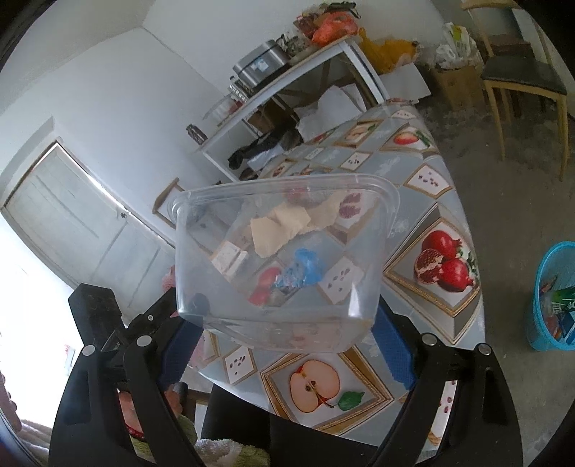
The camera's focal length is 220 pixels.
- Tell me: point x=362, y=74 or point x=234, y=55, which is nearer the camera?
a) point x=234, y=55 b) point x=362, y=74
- b) point x=362, y=74
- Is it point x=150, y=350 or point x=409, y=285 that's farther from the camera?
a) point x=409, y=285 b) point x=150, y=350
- a) point x=409, y=285
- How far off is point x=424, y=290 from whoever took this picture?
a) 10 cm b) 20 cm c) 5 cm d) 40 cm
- b) 20 cm
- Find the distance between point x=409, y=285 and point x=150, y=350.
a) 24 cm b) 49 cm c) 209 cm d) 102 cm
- a) 24 cm
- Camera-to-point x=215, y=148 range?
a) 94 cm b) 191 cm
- b) 191 cm
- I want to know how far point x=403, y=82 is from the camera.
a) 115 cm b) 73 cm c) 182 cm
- a) 115 cm
